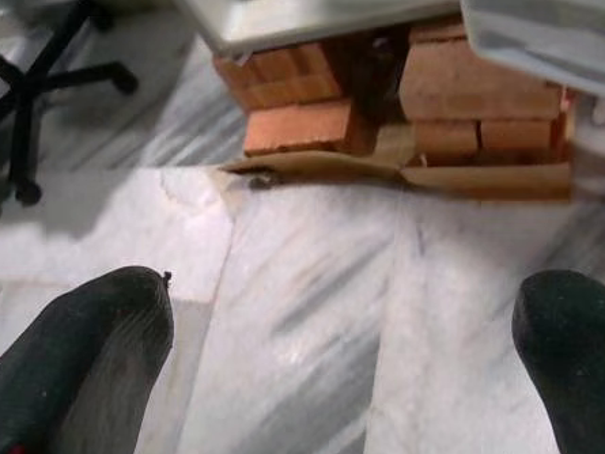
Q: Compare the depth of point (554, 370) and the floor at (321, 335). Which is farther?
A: The farther one is the floor at (321, 335).
